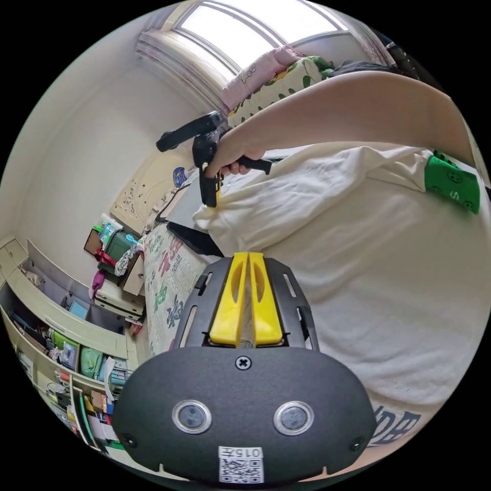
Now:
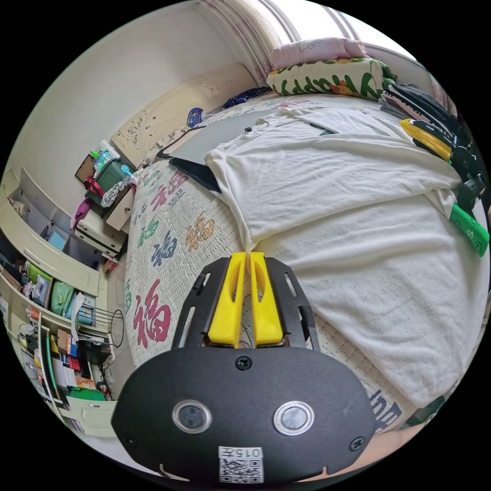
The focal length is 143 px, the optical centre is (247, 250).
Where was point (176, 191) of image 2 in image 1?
[175, 257]
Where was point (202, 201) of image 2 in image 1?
[195, 265]
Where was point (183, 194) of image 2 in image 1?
[181, 259]
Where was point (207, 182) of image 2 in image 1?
[196, 246]
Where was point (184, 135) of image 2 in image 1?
[175, 196]
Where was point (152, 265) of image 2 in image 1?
[167, 327]
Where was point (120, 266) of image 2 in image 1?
[145, 328]
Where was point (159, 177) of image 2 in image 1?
[161, 243]
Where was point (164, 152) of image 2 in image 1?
[161, 216]
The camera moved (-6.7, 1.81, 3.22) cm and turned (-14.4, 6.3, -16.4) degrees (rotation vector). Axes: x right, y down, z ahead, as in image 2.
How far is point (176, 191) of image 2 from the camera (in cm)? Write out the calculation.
Match in image 1: (175, 257)
Lens distortion: too large to triangulate
Depth by eye ≈ 45.3 cm
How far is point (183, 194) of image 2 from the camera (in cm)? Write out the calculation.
Match in image 1: (181, 259)
Lens distortion: too large to triangulate
Depth by eye ≈ 39.5 cm
